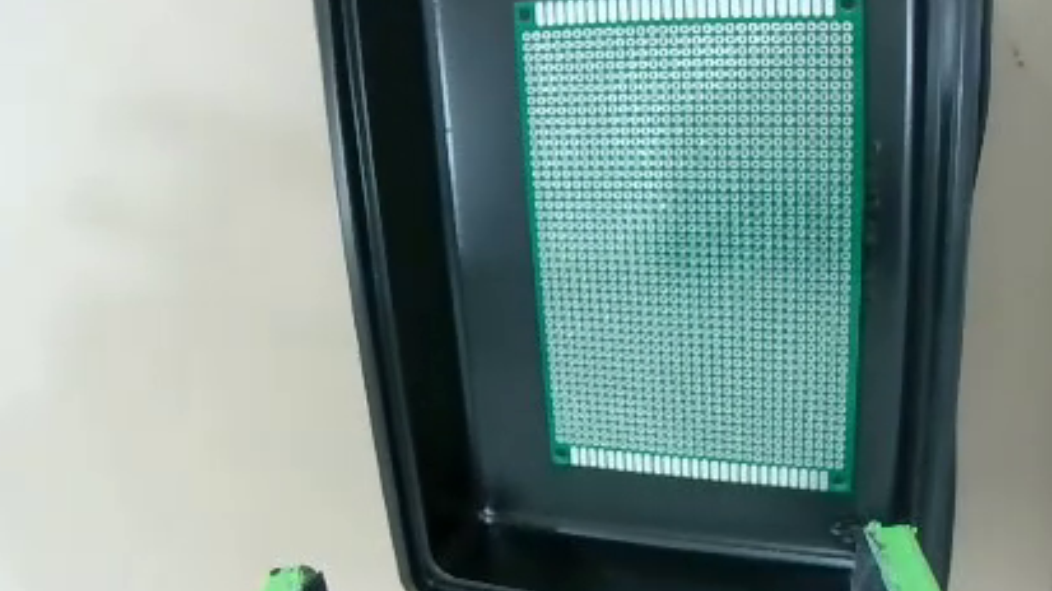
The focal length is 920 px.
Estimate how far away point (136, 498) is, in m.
0.309
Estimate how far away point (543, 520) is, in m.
0.252
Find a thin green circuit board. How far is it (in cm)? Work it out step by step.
Position in the image: (691, 118)
Endpoints: (533, 239), (859, 239)
Apparent size = 859 − 533 = 326 px
Physical size ≈ 7.8 cm
Depth = focal length × physical size / apparent size = 920 × 7.8 / 326 = 22.0 cm
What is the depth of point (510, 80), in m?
0.210
